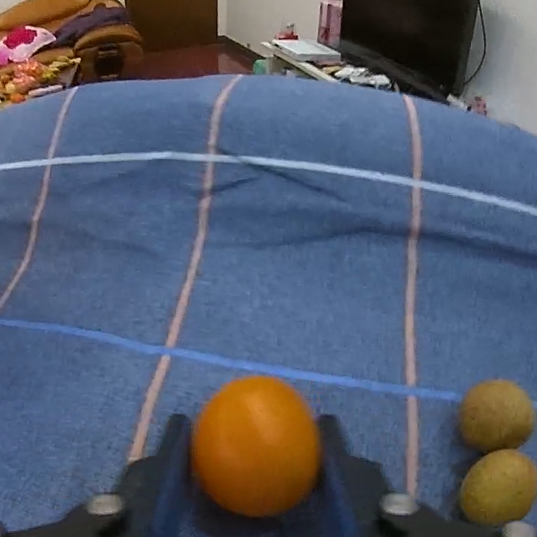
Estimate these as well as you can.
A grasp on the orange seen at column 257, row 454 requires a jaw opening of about 0.033 m.
